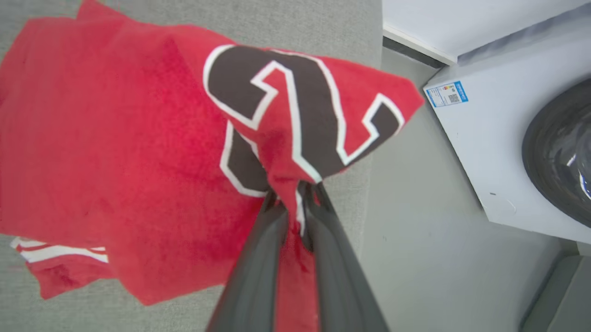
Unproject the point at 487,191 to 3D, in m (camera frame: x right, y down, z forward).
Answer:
(0.721, 0.107, 0.822)

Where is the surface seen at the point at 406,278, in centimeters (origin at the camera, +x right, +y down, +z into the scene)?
(39.6, 41.2, 78.9)

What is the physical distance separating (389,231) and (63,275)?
82.2 centimetres

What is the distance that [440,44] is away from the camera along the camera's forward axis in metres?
0.664

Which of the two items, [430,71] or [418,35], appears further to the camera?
[430,71]

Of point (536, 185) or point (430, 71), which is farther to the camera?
point (430, 71)

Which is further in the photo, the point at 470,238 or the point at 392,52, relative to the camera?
the point at 470,238

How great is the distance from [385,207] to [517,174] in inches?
16.27

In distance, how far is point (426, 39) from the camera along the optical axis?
2.148ft

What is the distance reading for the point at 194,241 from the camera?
0.123 m

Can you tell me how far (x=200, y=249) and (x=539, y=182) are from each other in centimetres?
89.1

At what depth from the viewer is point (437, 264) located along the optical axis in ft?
2.842

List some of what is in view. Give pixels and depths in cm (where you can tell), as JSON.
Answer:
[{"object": "garment", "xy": [138, 162]}, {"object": "floor", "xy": [406, 230], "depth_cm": 80.7}, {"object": "white washing machine", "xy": [489, 138], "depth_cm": 67.9}]

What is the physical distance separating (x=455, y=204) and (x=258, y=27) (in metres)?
1.011

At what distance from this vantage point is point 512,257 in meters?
0.939

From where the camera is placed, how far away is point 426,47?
26.74 inches

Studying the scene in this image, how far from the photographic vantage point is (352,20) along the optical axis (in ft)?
0.803

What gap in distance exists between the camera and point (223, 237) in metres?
0.123
